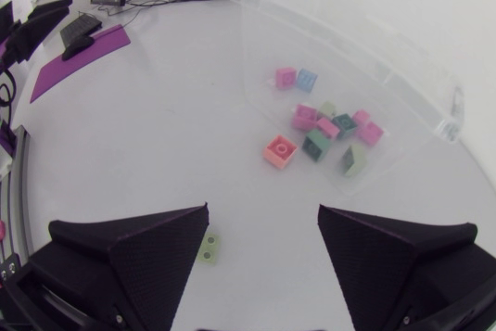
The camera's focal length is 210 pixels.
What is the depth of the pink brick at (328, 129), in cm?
23.6
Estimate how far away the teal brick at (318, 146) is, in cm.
28.6
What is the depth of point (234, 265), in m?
0.199
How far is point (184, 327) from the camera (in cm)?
15.0
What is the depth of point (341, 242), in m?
0.081
